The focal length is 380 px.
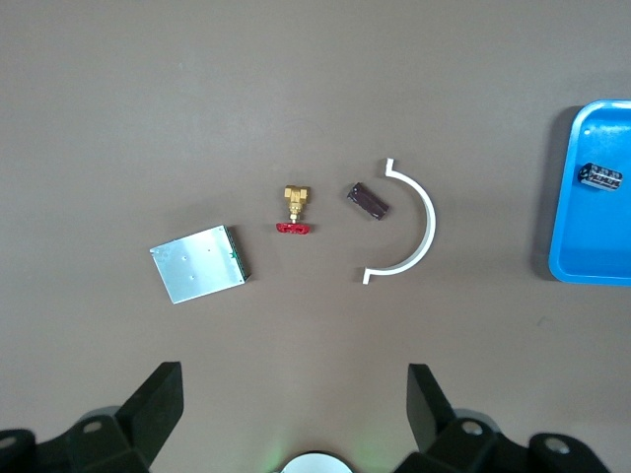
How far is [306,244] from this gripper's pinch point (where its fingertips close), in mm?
464

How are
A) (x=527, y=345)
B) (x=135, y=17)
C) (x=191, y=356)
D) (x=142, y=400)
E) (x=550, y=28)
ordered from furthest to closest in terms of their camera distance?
(x=191, y=356) → (x=527, y=345) → (x=135, y=17) → (x=550, y=28) → (x=142, y=400)

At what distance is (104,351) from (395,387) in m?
0.533

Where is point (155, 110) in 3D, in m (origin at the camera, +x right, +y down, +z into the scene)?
(-0.256, -0.204, 0.595)

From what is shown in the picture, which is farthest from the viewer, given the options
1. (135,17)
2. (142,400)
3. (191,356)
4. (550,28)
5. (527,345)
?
(191,356)

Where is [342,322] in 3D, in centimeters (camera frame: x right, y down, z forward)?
(4.1, 13.9, 65.0)

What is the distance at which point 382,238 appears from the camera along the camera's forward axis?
61.3cm

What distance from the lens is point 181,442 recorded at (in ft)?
2.386

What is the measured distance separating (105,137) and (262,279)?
0.342 m

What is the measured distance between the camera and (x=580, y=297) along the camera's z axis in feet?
2.001

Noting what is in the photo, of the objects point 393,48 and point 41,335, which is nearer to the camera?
point 393,48

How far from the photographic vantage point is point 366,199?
1.895 feet

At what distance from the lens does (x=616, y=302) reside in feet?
1.993

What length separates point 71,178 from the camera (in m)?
0.629

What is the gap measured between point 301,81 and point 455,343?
1.610ft

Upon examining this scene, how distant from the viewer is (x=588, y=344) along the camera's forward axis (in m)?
0.626

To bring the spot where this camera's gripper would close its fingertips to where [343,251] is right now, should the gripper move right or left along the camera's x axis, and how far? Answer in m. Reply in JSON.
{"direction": "right", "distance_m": 0.051}

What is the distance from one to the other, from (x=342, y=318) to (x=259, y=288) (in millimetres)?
149

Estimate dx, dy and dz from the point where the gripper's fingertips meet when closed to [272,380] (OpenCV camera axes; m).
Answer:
(-0.072, 0.189, 0.519)

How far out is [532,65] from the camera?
0.543m

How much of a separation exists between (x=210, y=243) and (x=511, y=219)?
1.543 ft

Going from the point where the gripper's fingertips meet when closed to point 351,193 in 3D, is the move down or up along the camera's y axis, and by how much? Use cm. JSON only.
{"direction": "up", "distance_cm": 13.3}

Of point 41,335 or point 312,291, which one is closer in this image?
point 312,291

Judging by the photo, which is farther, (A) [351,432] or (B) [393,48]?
(A) [351,432]

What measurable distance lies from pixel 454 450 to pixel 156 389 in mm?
95

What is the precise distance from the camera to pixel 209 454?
0.729 metres

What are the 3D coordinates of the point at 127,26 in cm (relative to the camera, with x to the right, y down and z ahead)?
(-28.8, -32.4, 57.1)
